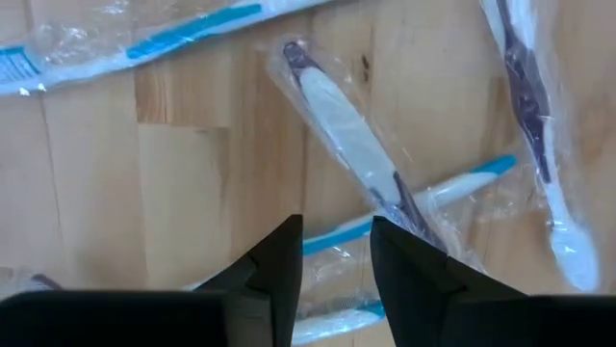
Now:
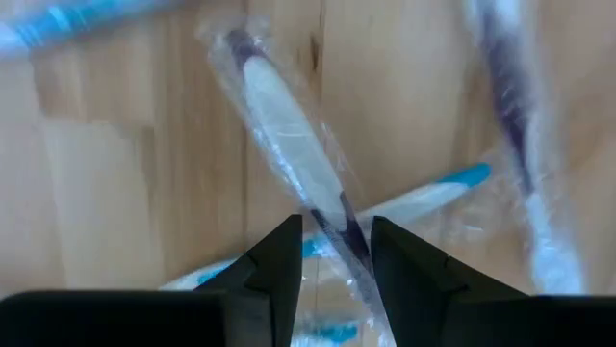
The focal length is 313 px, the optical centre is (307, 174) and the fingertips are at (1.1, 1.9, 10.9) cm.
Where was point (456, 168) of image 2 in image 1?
[486, 159]
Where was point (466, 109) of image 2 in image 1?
[493, 111]
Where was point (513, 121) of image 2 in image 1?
[533, 121]
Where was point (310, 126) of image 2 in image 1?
[364, 124]
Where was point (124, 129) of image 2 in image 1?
[205, 131]
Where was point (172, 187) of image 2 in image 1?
[242, 181]
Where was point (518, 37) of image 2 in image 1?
[534, 51]
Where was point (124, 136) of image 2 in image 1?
[204, 137]
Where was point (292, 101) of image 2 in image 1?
[346, 104]
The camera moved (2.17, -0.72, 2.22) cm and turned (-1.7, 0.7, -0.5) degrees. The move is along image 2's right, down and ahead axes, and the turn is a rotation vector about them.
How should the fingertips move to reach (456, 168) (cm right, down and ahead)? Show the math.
In image 1: (486, 159)
Lens distortion: small
Without the rotation = (486, 159) rotated by (1.7, -0.7, 0.5) degrees = (481, 151)
Disparity in x = 481 - 456 = 25 px
Pixels from centre = 481 - 307 = 174 px
Depth = (focal length * move right - pixels from centre * move ahead) / disparity = (313 * 2.17 - 174 * 2.22) / 25 = (679.21 - 386.28) / 25 = 292.93 / 25 = 11.7 cm
Right of the camera = (x - centre x) * depth / focal length = (456 - 307) * 11.7 / 313 = 5.6 cm
Down from the camera = (y - centre y) * depth / focal length = (168 - 174) * 11.7 / 313 = -0.2 cm
Offset = (right, down, depth) - fingertips = (5.6, -0.2, 11.7) - (1.1, 1.9, 10.9) = (4.5, -2.1, 0.8) cm
Would the fingertips close on that exact spot? maybe
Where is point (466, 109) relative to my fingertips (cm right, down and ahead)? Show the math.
In image 1: (493, 111)
Lens distortion: small
Without the rotation = (493, 111) rotated by (1.7, -0.7, 0.5) degrees = (490, 103)
Disparity in x = 490 - 466 = 24 px
Pixels from centre = 490 - 307 = 183 px
Depth = (focal length * move right - pixels from centre * move ahead) / disparity = (313 * 2.17 - 183 * 2.22) / 24 = (679.21 - 406.26) / 24 = 272.95 / 24 = 11.4 cm
Right of the camera = (x - centre x) * depth / focal length = (466 - 307) * 11.4 / 313 = 5.8 cm
Down from the camera = (y - centre y) * depth / focal length = (109 - 174) * 11.4 / 313 = -2.4 cm
Offset = (right, down, depth) - fingertips = (5.8, -2.4, 11.4) - (1.1, 1.9, 10.9) = (4.7, -4.3, 0.5) cm
Would the fingertips close on that exact spot? no
